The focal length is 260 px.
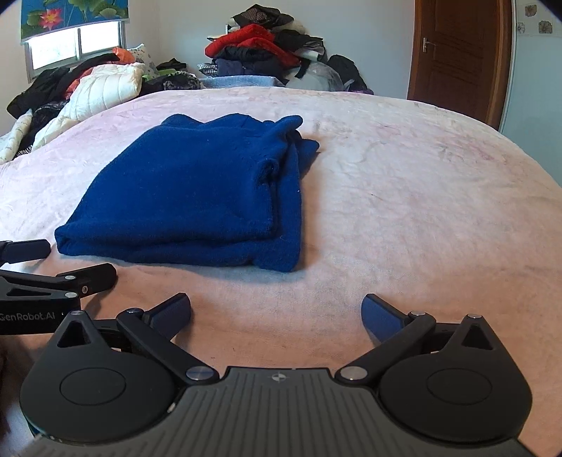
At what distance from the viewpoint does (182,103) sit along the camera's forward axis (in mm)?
573

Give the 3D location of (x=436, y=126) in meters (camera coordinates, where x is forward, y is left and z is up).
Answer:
(0.461, -0.347, 0.238)

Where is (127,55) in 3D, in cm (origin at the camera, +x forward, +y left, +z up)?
(84.3, 69.1, 82.9)

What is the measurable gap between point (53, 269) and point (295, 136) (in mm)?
301

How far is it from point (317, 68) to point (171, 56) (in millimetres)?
1791

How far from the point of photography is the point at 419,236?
0.632 feet

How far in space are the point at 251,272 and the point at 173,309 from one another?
0.067 m

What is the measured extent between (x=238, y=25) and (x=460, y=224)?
86.36 inches

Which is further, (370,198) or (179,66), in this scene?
(179,66)

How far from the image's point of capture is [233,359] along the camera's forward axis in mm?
124

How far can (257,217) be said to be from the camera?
171 millimetres

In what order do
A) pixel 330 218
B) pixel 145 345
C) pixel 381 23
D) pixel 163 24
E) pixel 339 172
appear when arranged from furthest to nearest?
pixel 163 24, pixel 381 23, pixel 339 172, pixel 330 218, pixel 145 345

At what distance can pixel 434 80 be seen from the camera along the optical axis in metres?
1.748

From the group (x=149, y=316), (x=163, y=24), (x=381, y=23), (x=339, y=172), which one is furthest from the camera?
(x=163, y=24)

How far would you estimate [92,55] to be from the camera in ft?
4.961

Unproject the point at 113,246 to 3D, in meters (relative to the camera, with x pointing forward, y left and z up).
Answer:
(0.174, 0.127, -0.009)

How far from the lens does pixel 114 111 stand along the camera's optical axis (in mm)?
589

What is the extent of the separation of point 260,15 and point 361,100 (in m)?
1.598

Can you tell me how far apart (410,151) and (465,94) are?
238.7 centimetres

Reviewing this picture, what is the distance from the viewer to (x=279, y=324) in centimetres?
14.1

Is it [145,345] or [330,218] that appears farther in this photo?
[330,218]

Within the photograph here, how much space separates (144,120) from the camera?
48.4 cm
